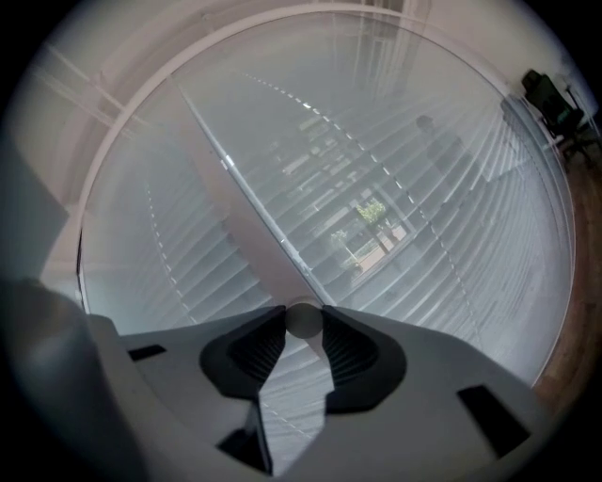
- closer to camera (the tilt wand located at (x=304, y=326) vs point (x=206, y=227)): the tilt wand located at (x=304, y=326)
- nearer item, point (x=357, y=275) vs point (x=287, y=146): point (x=357, y=275)
- point (x=361, y=250) depth value: 14.3 cm
- point (x=403, y=261) depth from viewpoint: 13.5 cm
- point (x=338, y=158) camera range: 15.5 cm
- camera depth of point (x=383, y=185): 14.5 cm
